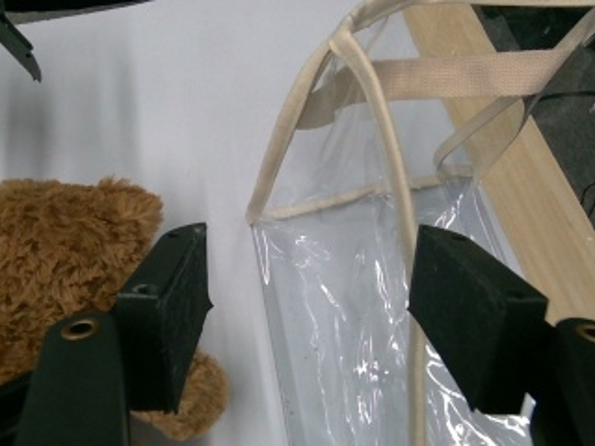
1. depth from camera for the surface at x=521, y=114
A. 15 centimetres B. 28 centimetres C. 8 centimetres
B
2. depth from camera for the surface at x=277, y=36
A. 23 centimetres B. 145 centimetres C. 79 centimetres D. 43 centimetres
D
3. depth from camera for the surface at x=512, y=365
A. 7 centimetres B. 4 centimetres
A
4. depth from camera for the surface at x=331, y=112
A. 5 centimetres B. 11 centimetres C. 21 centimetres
C
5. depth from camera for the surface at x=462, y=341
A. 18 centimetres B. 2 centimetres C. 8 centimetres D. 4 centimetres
C
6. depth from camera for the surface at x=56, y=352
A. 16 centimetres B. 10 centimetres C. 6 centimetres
C
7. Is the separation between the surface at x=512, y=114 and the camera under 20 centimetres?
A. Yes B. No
B
